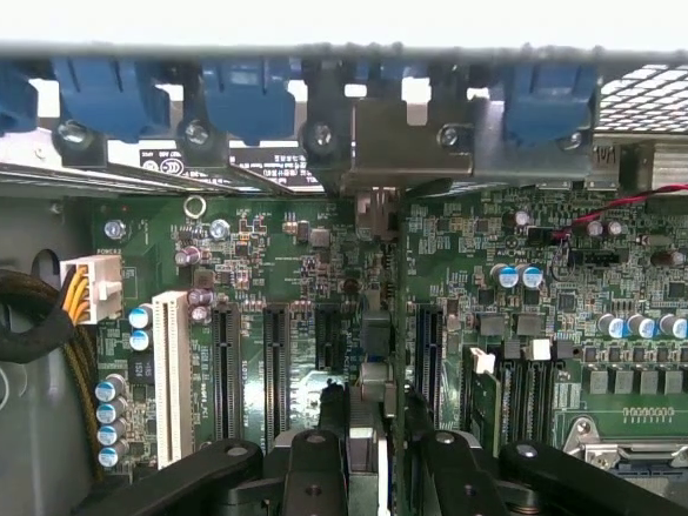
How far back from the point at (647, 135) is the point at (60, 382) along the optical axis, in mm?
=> 30
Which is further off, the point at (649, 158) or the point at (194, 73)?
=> point at (649, 158)
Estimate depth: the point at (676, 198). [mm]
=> 167
